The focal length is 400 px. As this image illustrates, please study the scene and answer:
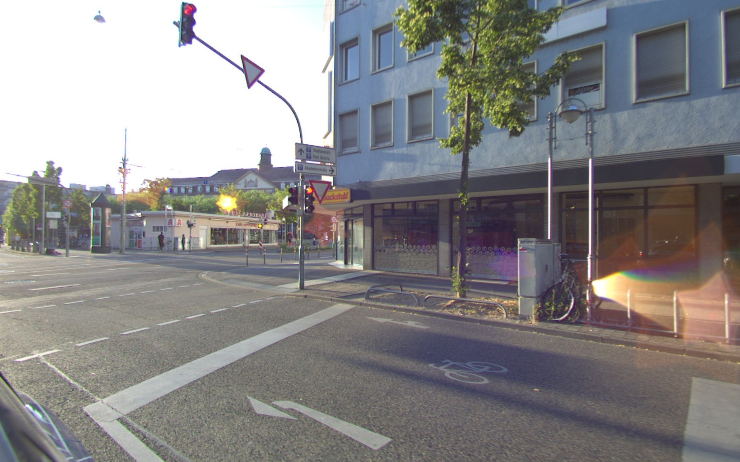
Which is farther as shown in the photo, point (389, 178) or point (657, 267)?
point (389, 178)

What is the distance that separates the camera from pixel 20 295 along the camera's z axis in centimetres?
1017

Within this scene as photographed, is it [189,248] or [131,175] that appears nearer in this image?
[131,175]

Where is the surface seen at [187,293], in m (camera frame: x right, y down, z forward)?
(-5.22, 1.73, 11.27)

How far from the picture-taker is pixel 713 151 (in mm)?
9454

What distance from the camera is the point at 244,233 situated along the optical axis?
53651 mm

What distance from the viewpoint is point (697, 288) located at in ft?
31.9

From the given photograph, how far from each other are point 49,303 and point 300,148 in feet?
23.8

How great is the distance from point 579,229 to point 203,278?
49.1ft

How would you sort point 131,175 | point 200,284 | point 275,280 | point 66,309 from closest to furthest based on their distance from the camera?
point 66,309, point 200,284, point 275,280, point 131,175

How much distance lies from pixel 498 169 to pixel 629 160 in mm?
3529

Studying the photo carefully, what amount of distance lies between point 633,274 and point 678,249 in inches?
192

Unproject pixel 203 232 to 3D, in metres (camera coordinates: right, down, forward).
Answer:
(-19.19, 0.12, 45.44)

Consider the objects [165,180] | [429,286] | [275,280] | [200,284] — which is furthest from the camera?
[165,180]

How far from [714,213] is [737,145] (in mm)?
1569

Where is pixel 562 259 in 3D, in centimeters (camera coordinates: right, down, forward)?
(354, 51, 732)

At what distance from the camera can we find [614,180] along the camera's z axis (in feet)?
30.4

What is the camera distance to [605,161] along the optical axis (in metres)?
10.9

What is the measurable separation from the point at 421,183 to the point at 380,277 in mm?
3687

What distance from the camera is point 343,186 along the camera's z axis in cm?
1705

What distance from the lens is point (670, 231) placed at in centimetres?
1381

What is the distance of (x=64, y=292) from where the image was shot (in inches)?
427

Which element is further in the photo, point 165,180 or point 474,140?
point 165,180
